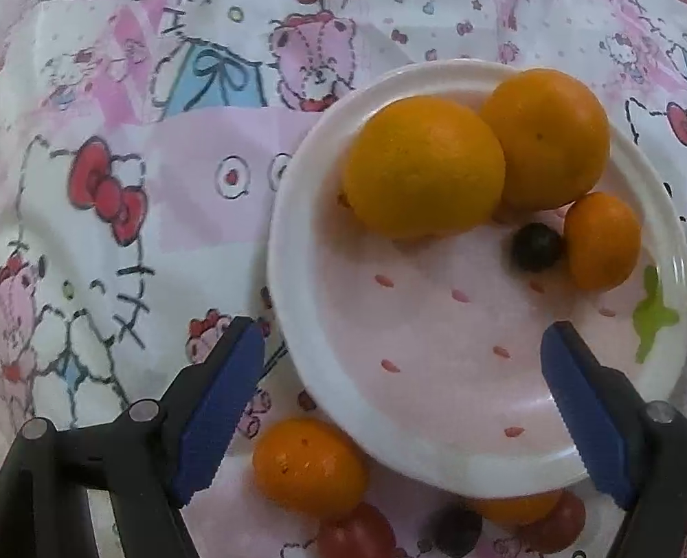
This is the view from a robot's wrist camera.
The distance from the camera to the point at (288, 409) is 0.166m.
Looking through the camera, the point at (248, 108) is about 0.173m away.
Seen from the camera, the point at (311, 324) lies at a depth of 0.152m.
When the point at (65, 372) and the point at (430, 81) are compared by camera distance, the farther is the point at (430, 81).
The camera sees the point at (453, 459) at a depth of 0.144m.
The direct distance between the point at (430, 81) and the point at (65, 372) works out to 0.209m.
